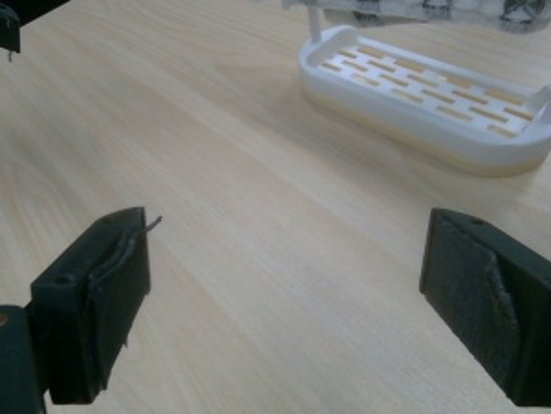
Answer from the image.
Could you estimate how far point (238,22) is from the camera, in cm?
Around 37.2 cm.

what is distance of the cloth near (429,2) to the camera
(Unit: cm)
Around 18.9 cm.

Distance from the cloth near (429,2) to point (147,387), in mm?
They're about 223 mm apart.

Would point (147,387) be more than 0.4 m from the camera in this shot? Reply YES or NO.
NO

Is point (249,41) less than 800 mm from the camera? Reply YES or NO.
YES

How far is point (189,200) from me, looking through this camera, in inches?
Somewhere near 9.7 in.

